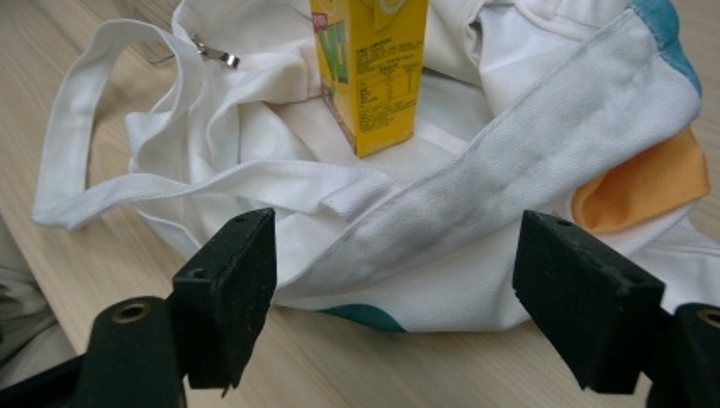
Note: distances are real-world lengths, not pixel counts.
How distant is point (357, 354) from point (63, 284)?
166 mm

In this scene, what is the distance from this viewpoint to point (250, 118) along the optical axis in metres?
0.239

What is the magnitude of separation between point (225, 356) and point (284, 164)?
0.110m

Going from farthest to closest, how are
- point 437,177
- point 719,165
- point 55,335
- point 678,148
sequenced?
point 55,335 > point 719,165 > point 678,148 > point 437,177

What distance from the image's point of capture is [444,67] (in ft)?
0.873

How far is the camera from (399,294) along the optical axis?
15.4cm

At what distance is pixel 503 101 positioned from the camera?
0.214 m

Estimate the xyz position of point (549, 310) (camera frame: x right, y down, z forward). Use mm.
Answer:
(44, 24, 84)

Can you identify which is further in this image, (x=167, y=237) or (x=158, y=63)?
(x=158, y=63)

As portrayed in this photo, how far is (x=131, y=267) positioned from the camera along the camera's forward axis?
204 mm

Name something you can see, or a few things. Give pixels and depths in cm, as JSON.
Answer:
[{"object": "bag", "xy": [474, 196], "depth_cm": 13.4}]

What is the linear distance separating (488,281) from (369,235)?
55 millimetres

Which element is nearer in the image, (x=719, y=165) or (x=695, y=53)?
(x=719, y=165)

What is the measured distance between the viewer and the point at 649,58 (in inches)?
5.56

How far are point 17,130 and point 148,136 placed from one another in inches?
6.81

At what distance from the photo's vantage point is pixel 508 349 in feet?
0.561

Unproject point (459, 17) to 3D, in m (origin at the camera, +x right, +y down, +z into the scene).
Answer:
(0.063, -0.117, 0.232)

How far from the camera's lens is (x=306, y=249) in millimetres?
156
